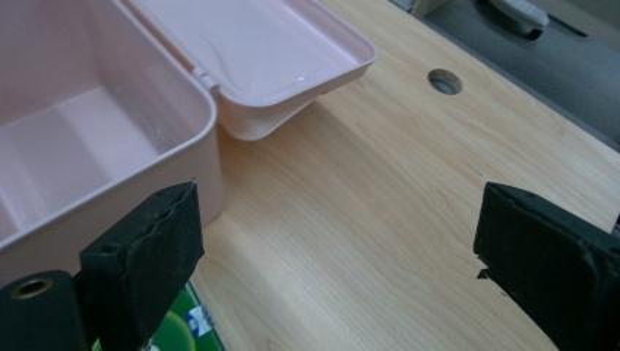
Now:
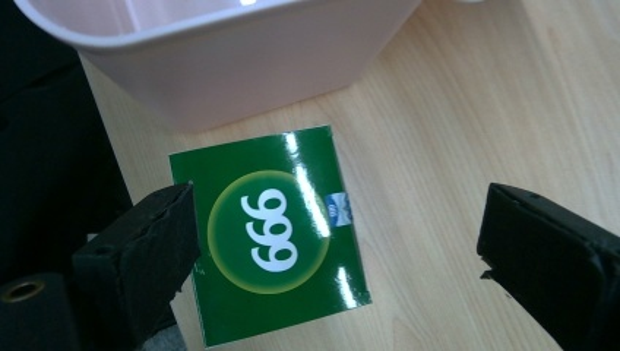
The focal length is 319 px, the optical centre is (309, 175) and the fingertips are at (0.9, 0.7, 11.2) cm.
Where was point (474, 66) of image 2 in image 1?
[313, 166]
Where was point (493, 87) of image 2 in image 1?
[333, 175]
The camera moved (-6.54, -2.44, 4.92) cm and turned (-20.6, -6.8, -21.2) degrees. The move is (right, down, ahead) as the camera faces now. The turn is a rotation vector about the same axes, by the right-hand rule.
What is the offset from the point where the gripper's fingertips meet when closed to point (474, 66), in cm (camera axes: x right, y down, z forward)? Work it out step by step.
In image 1: (313, 166)
Lens distortion: small
With the camera's turn undone = (313, 166) rotated by (20.6, 6.8, 21.2) degrees = (378, 57)
Shift in x = 378 - 474 = -96 px
Pixels from centre = 378 - 309 = 69 px
Depth = (focal length * move right - pixels from centre * move ahead) / shift = (319 * (-6.54) - 69 * 4.92) / (-96) = (-2086.26 - 339.48) / (-96) = -2425.74 / (-96) = 25.3 cm
Right of the camera = (x - centre x) * depth / focal length = (474 - 309) * 25.3 / 319 = 13.1 cm
Down from the camera = (y - centre y) * depth / focal length = (66 - 175) * 25.3 / 319 = -8.6 cm
From the fingertips = (right, down, depth) - fingertips = (13.1, -8.6, 25.3) - (0.9, 0.7, 11.2) = (12.2, -9.3, 14.1) cm
Is that point where the fingertips would close? no
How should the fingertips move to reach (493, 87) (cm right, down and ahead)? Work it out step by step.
In image 1: (333, 175)
Lens distortion: small
With the camera's turn undone = (333, 175) rotated by (20.6, 6.8, 21.2) degrees = (394, 74)
Shift in x = 394 - 493 = -99 px
Pixels from centre = 394 - 309 = 85 px
Depth = (focal length * move right - pixels from centre * move ahead) / shift = (319 * (-6.54) - 85 * 4.92) / (-99) = (-2086.26 - 418.2) / (-99) = -2504.46 / (-99) = 25.3 cm
Right of the camera ≈ 14.7 cm
Down from the camera ≈ -7.1 cm
From the fingertips = (right, down, depth) - fingertips = (14.7, -7.1, 25.3) - (0.9, 0.7, 11.2) = (13.8, -7.8, 14.1) cm
Is that point where the fingertips would close? no
